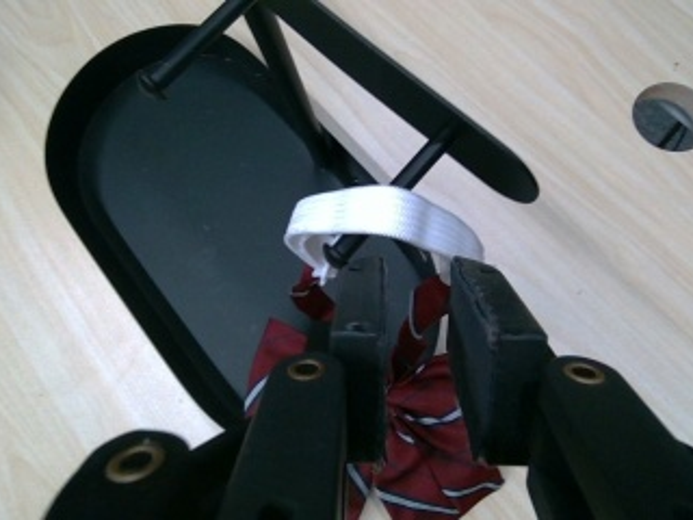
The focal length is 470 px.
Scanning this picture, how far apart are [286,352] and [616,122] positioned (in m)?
0.251

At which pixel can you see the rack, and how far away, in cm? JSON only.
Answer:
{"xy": [388, 89], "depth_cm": 11.5}

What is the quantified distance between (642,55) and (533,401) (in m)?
0.327

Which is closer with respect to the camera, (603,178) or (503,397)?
(503,397)

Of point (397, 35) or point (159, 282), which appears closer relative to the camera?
point (159, 282)

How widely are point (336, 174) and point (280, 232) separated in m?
0.052

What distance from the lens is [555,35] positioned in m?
0.314

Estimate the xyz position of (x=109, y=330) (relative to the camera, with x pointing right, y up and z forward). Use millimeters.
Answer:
(-150, -45, 305)

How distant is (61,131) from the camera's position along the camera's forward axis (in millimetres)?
322

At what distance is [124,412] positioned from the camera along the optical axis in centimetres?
29.1

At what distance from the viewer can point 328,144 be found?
28.8cm

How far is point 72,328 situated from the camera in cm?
30.9

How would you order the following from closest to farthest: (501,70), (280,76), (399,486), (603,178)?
(280,76) < (399,486) < (603,178) < (501,70)

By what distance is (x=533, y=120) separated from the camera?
30.2 cm

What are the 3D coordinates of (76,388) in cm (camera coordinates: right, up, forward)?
(-16.6, -8.0, 29.8)

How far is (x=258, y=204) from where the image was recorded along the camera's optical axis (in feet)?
1.014

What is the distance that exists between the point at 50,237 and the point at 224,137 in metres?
0.135

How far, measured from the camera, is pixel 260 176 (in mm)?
313
